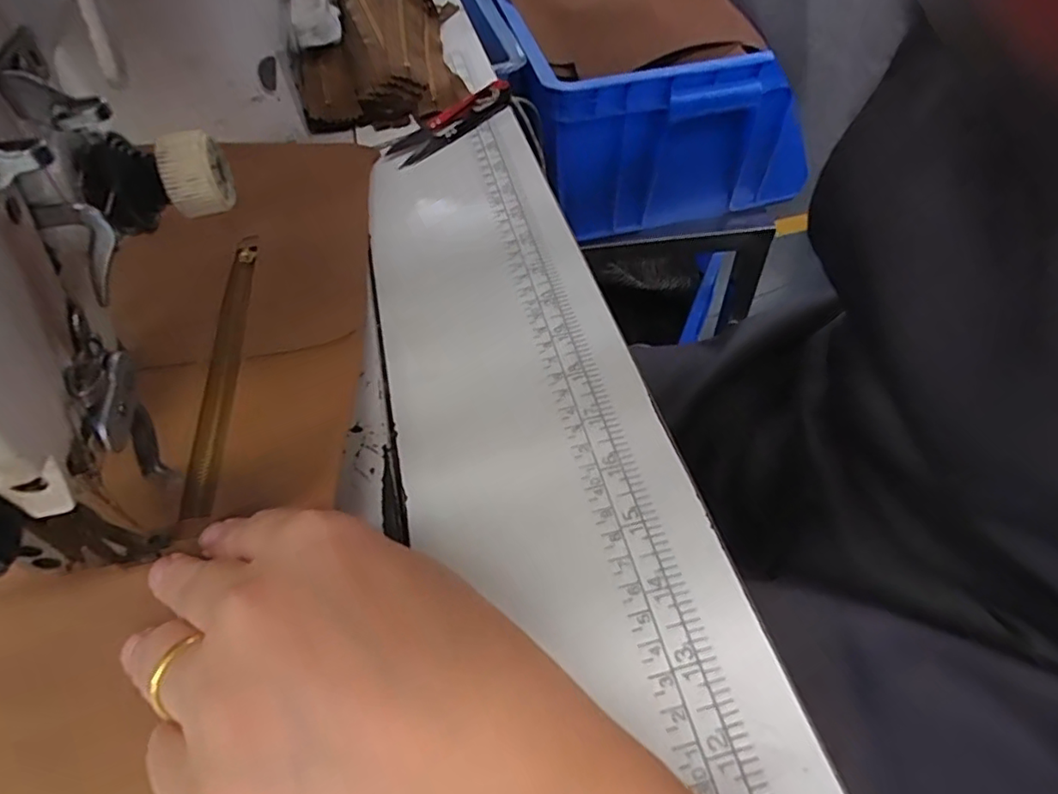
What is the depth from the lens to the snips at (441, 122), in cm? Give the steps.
Edges: (385, 158), (508, 84)
Actual span parallel to the image plane ≈ 9.9 cm
Span in the image = √((508 - 385)² + (158 - 84)²) = 144 px
Focal length ≈ 600 px
Depth = focal length × actual span / span in the image = 600 × 9.9 / 144 = 41.2 cm
